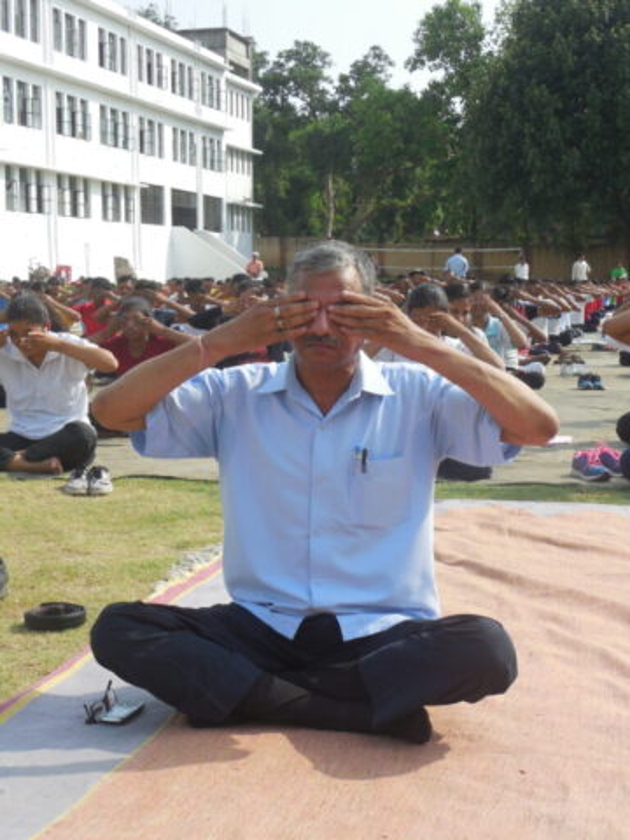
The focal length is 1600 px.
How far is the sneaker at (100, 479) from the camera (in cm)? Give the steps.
Opposite edges: (100, 465), (100, 496)
Physical size across the line of sight ≈ 11.6 cm
Apparent size = 496 - 465 = 31 px
Distance = focal length · physical size / apparent size = 1600 · 11.6 / 31 = 598.7 cm
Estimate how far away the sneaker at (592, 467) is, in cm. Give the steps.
Opposite edges: (571, 470), (611, 470)
Physical size across the line of sight ≈ 16.3 cm
Apparent size = 611 - 571 = 40 px
Distance = focal length · physical size / apparent size = 1600 · 16.3 / 40 = 652.0 cm
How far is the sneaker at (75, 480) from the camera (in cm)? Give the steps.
Opposite edges: (75, 470), (75, 496)
Physical size across the line of sight ≈ 9.6 cm
Apparent size = 496 - 470 = 26 px
Distance = focal length · physical size / apparent size = 1600 · 9.6 / 26 = 590.8 cm
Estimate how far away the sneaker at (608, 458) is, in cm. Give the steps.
Opposite edges: (614, 448), (614, 475)
Physical size across the line of sight ≈ 11.1 cm
Apparent size = 475 - 448 = 27 px
Distance = focal length · physical size / apparent size = 1600 · 11.1 / 27 = 657.8 cm
